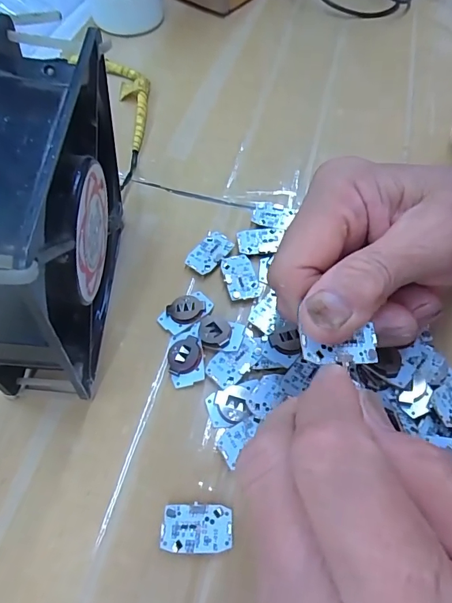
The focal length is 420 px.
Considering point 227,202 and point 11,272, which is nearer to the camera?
point 11,272

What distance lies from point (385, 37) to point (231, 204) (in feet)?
0.84

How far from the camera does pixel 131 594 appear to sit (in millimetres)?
171

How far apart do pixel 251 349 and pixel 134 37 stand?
12.14 inches

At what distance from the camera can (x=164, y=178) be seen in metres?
0.28

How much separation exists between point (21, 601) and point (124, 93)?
0.32 metres

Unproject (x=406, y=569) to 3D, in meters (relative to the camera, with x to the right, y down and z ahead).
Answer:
(0.035, 0.052, 0.081)

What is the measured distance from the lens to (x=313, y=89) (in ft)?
1.14

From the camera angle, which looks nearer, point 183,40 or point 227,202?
point 227,202

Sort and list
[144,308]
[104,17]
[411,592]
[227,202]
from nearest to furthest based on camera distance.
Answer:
[411,592]
[144,308]
[227,202]
[104,17]

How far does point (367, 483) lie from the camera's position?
9.0cm

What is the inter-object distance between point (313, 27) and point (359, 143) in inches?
7.00

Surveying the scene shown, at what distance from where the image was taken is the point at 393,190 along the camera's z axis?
0.17 meters

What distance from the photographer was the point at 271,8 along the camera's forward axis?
41.0 centimetres

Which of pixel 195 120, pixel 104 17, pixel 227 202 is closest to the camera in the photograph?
pixel 227 202

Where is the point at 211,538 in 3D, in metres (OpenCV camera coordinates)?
(-0.006, 0.100, 0.175)

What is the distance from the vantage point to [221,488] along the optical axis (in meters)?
0.19

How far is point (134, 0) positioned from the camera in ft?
1.14

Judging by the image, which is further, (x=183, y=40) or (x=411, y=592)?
(x=183, y=40)

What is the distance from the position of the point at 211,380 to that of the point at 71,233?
0.10 m

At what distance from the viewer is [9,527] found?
17.9cm

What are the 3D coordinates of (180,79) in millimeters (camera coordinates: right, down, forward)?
(-38, -182, 341)

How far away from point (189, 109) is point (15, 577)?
1.011ft
